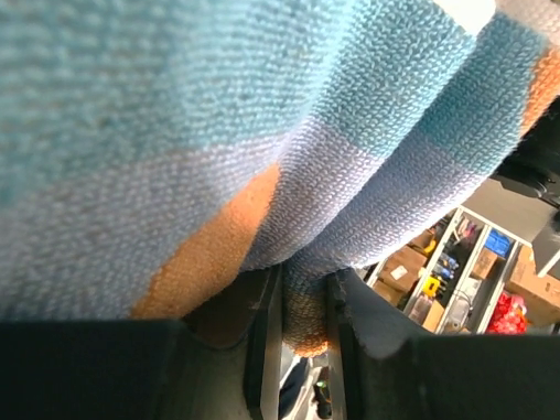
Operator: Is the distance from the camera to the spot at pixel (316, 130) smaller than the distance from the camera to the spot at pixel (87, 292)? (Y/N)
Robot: N
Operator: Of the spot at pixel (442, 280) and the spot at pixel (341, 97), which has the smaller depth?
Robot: spot at pixel (341, 97)
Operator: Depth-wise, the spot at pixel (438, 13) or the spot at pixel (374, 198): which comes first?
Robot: spot at pixel (438, 13)
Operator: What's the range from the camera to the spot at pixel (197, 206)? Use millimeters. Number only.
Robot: 73
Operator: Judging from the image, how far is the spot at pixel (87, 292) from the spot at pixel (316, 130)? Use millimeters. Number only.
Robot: 51
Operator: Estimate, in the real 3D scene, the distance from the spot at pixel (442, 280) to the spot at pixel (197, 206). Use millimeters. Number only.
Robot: 3721
